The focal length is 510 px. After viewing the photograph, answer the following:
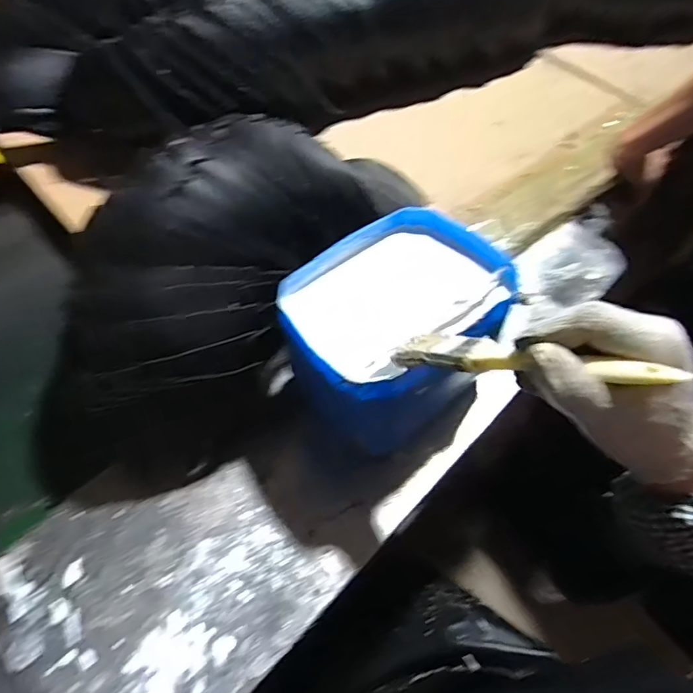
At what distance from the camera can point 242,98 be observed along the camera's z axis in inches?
25.40

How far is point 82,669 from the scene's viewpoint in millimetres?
360

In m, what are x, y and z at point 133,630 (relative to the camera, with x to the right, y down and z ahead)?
(-0.158, 0.210, 0.376)

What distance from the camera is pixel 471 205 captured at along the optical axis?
0.675 metres

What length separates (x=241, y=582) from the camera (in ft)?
1.308

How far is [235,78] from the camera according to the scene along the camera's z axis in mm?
631

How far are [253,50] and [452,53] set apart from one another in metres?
0.313

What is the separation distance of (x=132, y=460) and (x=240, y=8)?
542 millimetres

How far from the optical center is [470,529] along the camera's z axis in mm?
1110

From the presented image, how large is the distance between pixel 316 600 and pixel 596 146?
0.725m

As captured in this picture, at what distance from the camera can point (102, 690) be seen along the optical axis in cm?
35.3

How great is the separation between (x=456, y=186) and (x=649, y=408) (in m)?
0.501

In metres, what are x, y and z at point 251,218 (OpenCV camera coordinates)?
(-0.081, -0.110, 0.444)

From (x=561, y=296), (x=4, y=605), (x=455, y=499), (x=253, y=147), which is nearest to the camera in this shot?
(x=4, y=605)

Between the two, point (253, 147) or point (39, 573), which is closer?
point (39, 573)

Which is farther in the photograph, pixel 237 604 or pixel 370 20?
pixel 370 20

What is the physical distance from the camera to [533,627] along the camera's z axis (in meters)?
1.067

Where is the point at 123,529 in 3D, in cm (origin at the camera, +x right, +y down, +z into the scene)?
(-18.2, 15.0, 41.7)

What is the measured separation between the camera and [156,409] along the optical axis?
439 mm

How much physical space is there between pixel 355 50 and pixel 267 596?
676 millimetres

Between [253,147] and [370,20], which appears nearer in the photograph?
[253,147]

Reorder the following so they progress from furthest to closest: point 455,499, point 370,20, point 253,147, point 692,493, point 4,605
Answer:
point 455,499 > point 370,20 > point 253,147 > point 4,605 > point 692,493

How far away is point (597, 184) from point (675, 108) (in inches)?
4.95
